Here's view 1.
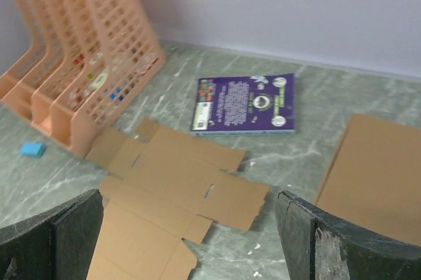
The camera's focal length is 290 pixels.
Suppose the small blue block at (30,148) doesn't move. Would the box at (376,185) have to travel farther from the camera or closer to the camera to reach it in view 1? farther
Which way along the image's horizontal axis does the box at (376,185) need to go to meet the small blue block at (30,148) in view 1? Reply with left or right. left
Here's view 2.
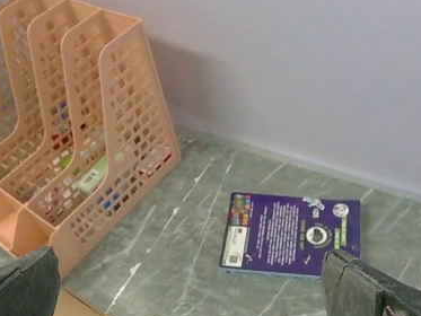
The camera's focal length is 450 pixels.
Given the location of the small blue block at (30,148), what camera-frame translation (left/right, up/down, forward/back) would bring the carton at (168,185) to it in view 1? left: 34.5 centimetres, up: 7.5 centimetres, forward: 13.8 centimetres
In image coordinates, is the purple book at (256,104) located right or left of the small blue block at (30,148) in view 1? right
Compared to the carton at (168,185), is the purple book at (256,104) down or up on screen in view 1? up
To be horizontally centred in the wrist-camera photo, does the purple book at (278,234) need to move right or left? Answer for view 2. left
